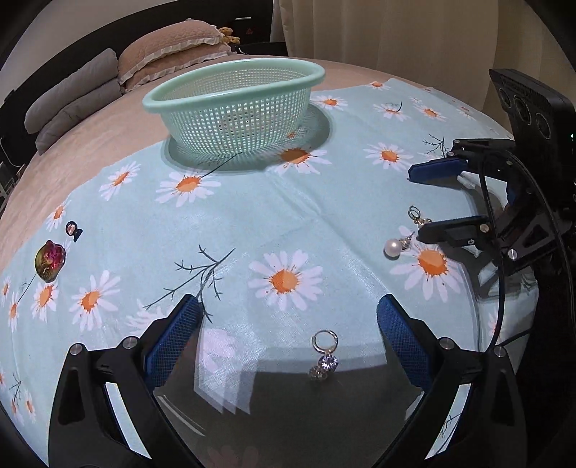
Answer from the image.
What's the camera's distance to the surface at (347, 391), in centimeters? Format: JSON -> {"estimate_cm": 9}
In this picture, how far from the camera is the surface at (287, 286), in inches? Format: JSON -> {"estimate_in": 5}
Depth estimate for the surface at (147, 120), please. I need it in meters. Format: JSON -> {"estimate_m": 0.32}
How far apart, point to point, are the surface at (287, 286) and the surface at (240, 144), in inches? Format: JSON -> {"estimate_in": 6}
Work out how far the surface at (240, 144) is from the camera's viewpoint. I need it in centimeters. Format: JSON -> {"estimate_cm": 20}
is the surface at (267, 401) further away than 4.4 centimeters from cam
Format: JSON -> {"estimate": true}
